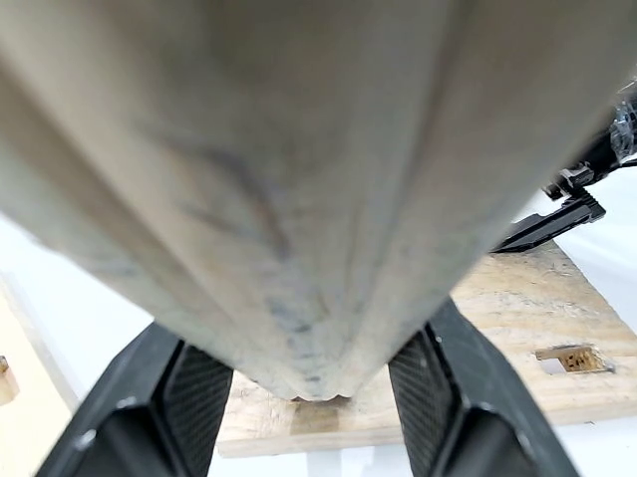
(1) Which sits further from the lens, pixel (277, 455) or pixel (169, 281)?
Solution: pixel (277, 455)
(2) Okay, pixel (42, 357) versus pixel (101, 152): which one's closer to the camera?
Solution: pixel (101, 152)
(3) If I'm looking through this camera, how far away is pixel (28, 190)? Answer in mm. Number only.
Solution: 36
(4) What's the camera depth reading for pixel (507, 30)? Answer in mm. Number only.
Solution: 31
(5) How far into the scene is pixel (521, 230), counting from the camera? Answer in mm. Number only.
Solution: 227
